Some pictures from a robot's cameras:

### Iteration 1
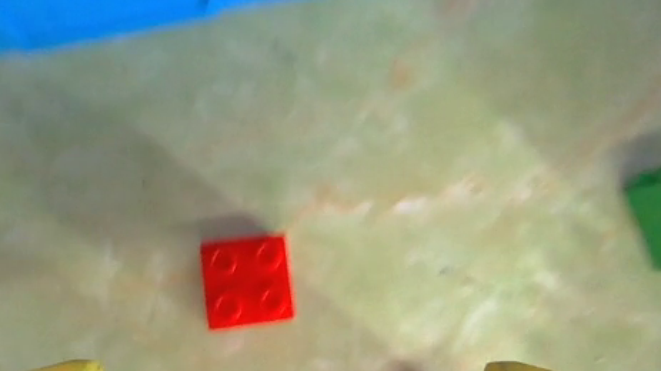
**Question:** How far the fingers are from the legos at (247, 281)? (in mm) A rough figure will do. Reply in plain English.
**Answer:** Roughly 107 millimeters.


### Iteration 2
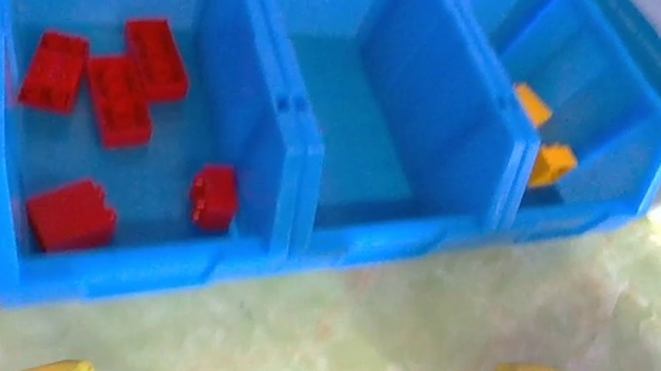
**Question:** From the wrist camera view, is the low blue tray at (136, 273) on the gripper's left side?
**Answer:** yes

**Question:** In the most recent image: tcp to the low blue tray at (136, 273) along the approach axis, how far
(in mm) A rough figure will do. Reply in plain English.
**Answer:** 164 millimeters ahead.

